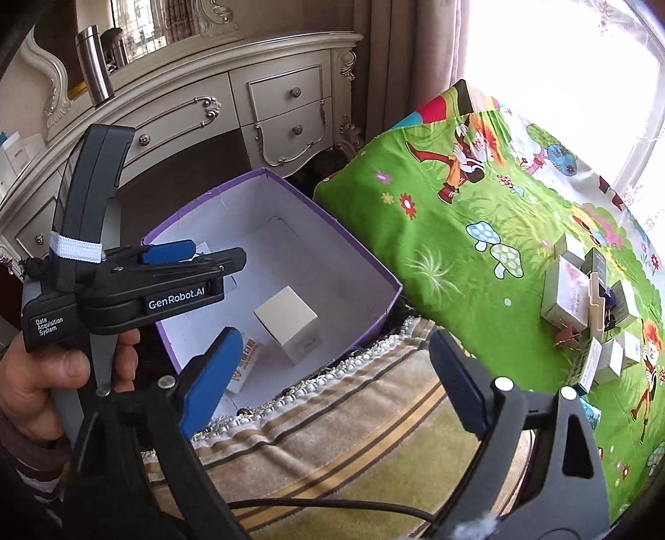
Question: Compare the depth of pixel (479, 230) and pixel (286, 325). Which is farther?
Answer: pixel (479, 230)

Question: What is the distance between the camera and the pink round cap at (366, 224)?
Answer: not in frame

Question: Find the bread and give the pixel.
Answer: no bread in view

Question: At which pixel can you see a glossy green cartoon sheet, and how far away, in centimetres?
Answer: (478, 232), 30.7 cm

